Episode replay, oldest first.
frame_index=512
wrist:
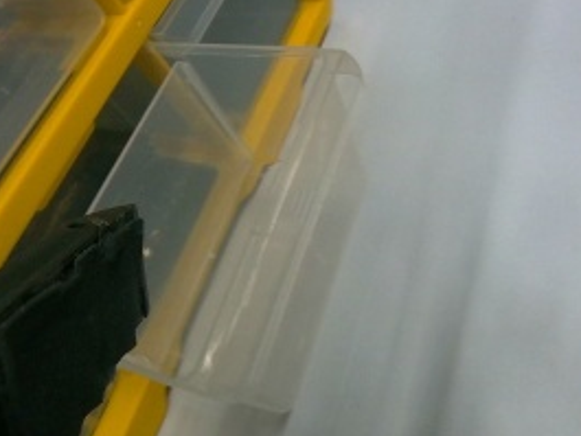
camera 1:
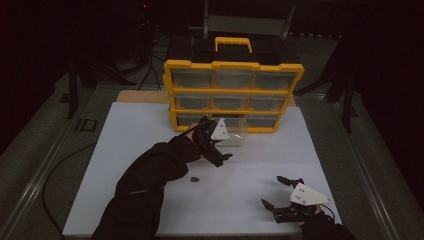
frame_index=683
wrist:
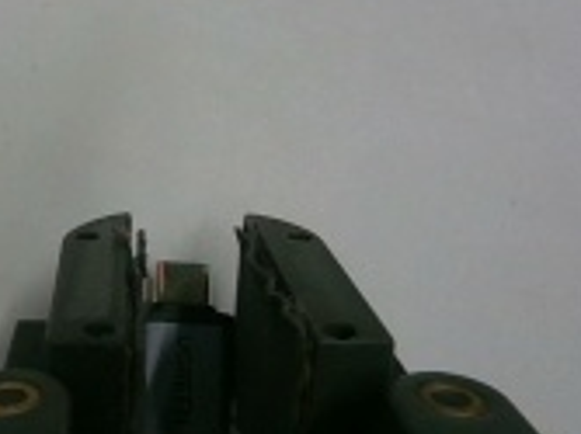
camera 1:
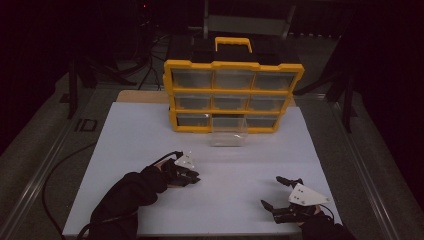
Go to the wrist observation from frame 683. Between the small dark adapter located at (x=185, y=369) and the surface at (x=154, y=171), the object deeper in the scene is the surface at (x=154, y=171).
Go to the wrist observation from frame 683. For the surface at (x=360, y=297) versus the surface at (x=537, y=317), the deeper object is the surface at (x=537, y=317).
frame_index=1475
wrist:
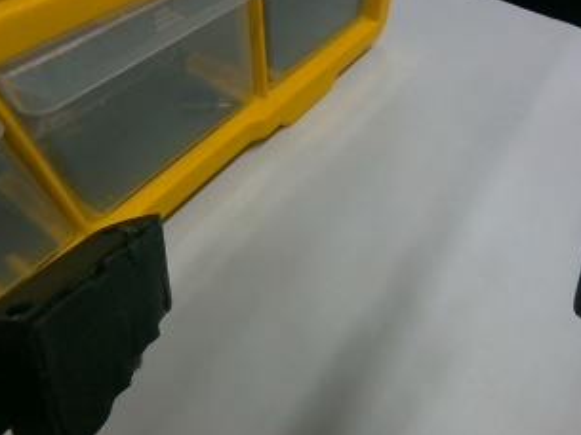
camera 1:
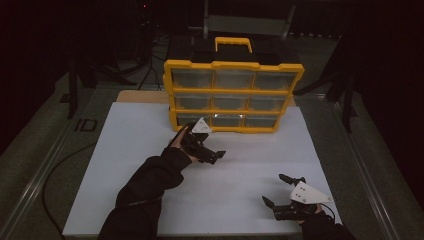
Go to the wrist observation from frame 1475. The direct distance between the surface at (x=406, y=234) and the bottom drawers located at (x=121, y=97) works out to 14.8 cm.
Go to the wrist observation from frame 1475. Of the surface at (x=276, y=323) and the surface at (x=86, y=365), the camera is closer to the surface at (x=86, y=365).
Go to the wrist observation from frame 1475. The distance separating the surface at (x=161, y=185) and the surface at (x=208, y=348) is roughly 8.0 cm.
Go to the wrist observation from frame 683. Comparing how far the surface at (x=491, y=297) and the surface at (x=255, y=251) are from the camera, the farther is the surface at (x=491, y=297).
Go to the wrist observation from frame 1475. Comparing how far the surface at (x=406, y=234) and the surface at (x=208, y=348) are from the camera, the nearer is the surface at (x=208, y=348).
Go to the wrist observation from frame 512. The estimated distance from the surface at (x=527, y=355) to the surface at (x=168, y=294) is 16.2 cm.
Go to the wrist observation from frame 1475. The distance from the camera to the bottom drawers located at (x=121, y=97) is 16.4 cm.
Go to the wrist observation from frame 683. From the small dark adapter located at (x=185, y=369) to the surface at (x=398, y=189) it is 5.2 cm.
